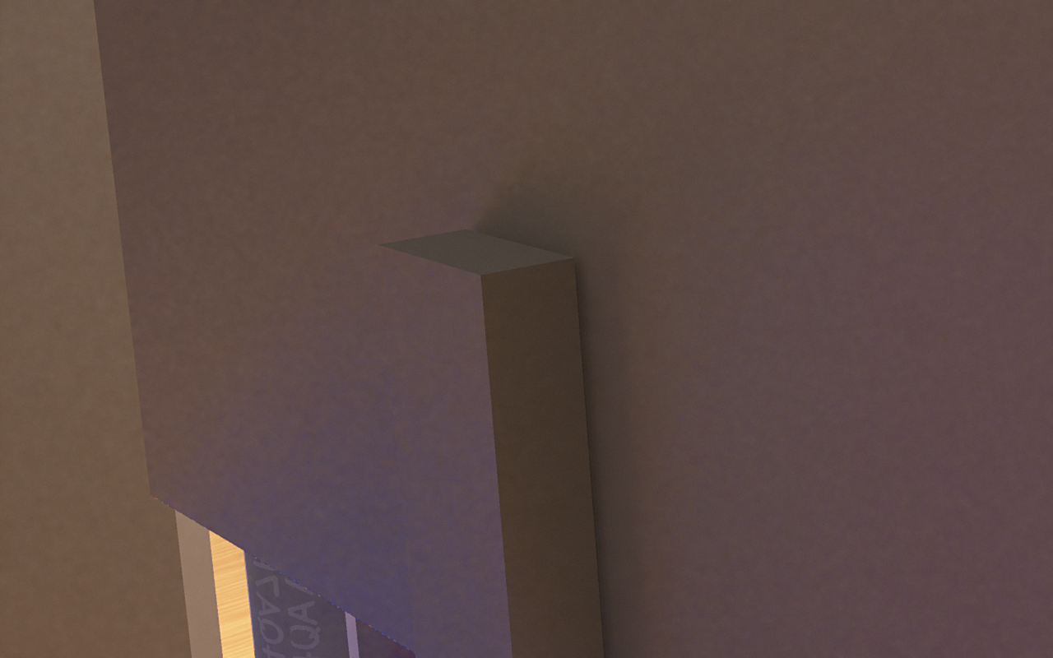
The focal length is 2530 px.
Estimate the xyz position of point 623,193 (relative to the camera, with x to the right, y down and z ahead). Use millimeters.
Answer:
(22, -31, 573)

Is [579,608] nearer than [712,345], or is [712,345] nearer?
[712,345]

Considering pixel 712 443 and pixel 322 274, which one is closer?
pixel 712 443

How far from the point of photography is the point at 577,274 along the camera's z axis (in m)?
0.60

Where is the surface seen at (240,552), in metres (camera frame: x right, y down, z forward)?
(-0.384, 0.300, 3.396)

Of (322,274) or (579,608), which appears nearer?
(579,608)

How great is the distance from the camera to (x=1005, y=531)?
0.47 meters

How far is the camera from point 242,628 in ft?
10.14

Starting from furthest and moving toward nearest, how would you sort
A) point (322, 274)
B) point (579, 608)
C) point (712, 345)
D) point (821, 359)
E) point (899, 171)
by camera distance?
point (322, 274) → point (579, 608) → point (712, 345) → point (821, 359) → point (899, 171)

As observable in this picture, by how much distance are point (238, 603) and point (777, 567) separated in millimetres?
2692

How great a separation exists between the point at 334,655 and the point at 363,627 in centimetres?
1.6

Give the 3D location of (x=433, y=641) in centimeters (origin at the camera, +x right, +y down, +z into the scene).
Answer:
(-2.4, 8.0, 64.4)

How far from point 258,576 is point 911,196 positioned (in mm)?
565

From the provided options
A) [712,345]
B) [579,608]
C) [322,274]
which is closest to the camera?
[712,345]

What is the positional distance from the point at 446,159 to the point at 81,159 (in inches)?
59.15

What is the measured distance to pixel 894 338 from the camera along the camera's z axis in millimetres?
491

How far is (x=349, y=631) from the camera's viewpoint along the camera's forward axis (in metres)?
0.99

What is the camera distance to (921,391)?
1.596 feet

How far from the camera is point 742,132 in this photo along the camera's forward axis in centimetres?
52.6

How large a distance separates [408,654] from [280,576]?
6.0 cm

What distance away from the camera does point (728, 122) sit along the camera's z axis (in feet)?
1.74

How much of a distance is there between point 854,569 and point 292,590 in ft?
1.64

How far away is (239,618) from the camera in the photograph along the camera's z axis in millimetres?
3130
